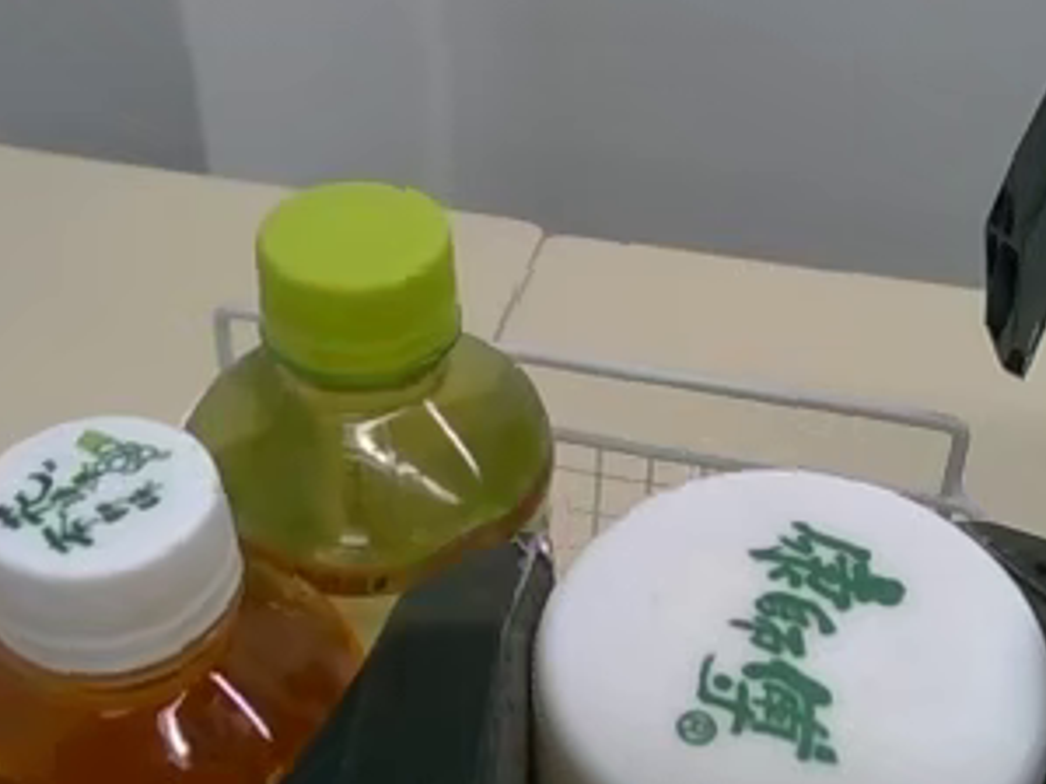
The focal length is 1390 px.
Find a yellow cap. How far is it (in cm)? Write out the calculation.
Position in the image: (355, 260)
Endpoints: (350, 182), (365, 384)
Size in the image = sqrt((365 - 350)^2 + (384 - 182)^2) = 203 px
Actual size: about 3.2 cm
Depth = focal length * actual size / size in the image = 1390 * 3.2 / 203 = 21.9 cm
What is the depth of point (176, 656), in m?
0.170
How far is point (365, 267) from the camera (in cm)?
20.5
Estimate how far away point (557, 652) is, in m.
0.082
